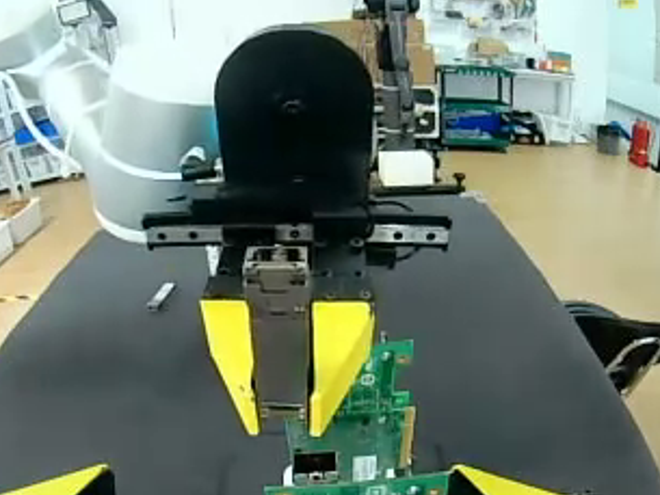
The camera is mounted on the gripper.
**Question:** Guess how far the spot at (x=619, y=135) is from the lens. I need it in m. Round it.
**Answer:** 3.67m

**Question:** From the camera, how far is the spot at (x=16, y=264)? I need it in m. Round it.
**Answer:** 2.50m

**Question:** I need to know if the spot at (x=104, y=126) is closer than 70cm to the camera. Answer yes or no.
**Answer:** yes

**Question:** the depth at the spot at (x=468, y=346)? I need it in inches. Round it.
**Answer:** 17in

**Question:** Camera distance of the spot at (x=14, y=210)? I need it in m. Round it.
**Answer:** 2.92m

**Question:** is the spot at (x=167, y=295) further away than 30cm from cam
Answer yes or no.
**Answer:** yes

